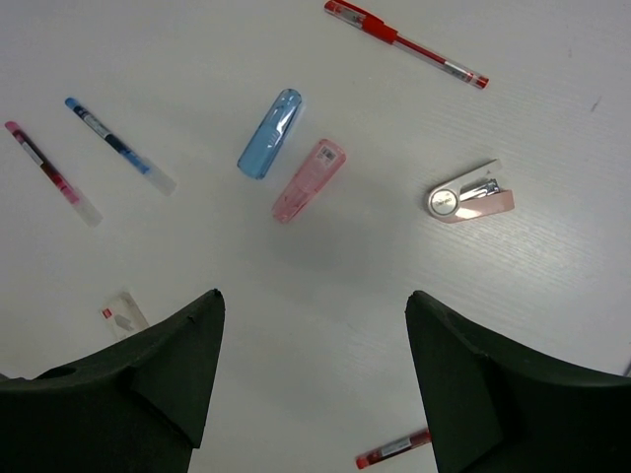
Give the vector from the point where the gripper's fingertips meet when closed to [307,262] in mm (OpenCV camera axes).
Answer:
(-12, -2, 212)

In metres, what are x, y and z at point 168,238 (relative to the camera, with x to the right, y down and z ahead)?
(-0.154, -0.002, 0.385)

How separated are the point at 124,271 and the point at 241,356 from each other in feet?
0.490

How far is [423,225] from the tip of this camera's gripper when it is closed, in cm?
21.1

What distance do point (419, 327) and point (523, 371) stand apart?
0.060 m

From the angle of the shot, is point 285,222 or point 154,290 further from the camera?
point 154,290

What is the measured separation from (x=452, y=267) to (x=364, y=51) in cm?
20.0

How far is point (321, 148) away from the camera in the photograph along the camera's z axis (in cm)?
33.4

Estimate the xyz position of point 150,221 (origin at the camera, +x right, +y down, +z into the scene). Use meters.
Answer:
(-0.172, -0.020, 0.386)

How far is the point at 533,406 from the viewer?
0.203 feet

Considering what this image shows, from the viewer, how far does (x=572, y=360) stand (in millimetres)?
327

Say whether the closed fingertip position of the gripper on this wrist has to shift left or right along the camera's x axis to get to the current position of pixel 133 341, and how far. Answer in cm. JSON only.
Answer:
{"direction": "left", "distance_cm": 4.3}

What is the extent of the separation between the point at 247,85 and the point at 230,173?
0.268ft

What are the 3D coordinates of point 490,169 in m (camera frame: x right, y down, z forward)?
(0.129, -0.055, 0.297)

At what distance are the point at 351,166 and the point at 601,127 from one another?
20.0 centimetres

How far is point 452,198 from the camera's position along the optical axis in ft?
1.001

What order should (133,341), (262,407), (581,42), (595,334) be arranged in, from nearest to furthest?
(133,341), (581,42), (595,334), (262,407)

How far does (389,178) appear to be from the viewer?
337mm

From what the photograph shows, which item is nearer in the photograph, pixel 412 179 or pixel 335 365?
pixel 412 179

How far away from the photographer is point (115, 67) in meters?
0.373

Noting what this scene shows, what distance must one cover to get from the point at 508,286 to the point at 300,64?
0.263m

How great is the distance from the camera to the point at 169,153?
1.224ft

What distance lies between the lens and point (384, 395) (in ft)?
1.189

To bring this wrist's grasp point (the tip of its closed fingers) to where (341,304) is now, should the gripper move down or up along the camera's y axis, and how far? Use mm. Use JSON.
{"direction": "down", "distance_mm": 36}

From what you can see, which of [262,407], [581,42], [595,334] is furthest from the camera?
[262,407]

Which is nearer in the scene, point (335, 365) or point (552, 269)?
point (552, 269)

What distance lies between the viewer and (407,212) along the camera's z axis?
33.8cm
